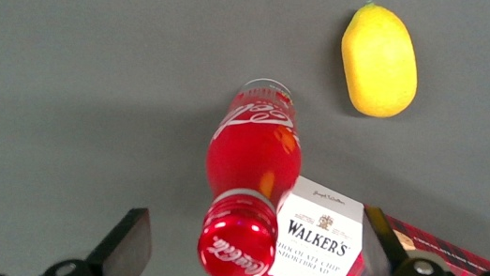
The longest visible dimension of the smooth yellow lemon at (379, 61) is eight centimetres.
The camera sees the smooth yellow lemon at (379, 61) at a depth of twenty-five centimetres.
The physical width of the smooth yellow lemon at (379, 61) comes out to five centimetres.
The estimated distance from the coke bottle at (248, 179) to the smooth yellow lemon at (379, 61) is fourteen centimetres.
The picture puts the coke bottle at (248, 179) at a depth of fifteen centimetres.
